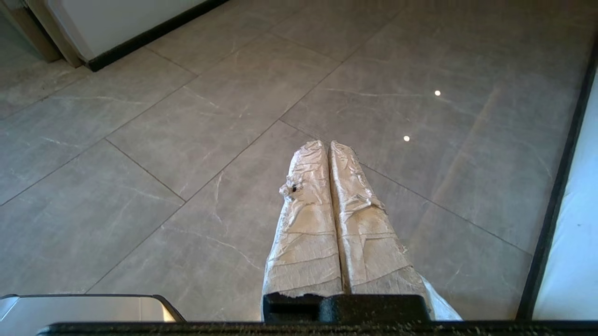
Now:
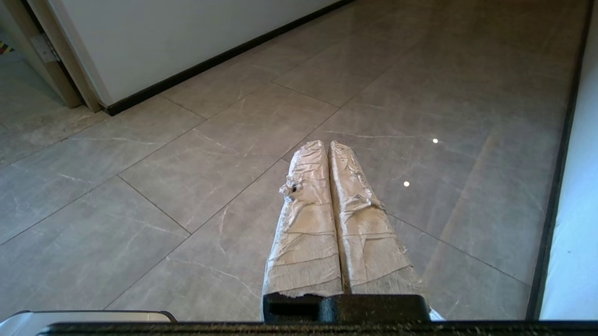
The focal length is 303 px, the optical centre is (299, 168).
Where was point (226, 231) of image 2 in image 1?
[222, 198]
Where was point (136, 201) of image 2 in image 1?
[126, 167]
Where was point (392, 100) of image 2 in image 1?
[399, 53]
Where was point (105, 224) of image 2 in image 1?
[95, 191]
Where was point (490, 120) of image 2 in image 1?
[504, 76]
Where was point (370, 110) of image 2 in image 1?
[375, 65]
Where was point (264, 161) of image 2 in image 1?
[261, 122]
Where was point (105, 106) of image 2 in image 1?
[86, 61]
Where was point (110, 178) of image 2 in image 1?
[97, 142]
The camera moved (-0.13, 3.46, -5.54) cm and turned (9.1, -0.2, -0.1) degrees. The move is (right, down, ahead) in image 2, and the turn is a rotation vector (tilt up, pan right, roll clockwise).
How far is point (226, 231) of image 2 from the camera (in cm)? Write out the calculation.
Match in image 1: (222, 198)
Lens distortion: small
Without the rotation = (222, 198) rotated by (-9.1, 0.2, 0.1) degrees = (221, 248)
Shift in y = 248 − 231 = 17 px
Pixels from centre = 248 − 168 = 80 px
Depth = (focal length × move down − pixels from centre × move ahead) ÷ shift = (303 × 3.46 − 80 × (-5.54)) ÷ 17 = (1048.38 − (-443.2)) ÷ 17 = 1491.58 ÷ 17 = 87.7 cm
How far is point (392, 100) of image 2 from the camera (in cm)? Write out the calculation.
Match in image 1: (399, 53)
Lens distortion: small
Without the rotation = (399, 53) rotated by (-9.1, 0.2, 0.1) degrees = (396, 105)
Shift in y = 105 − 100 = 5 px, too small to triangulate
Estimated depth ≈ 139.1 cm
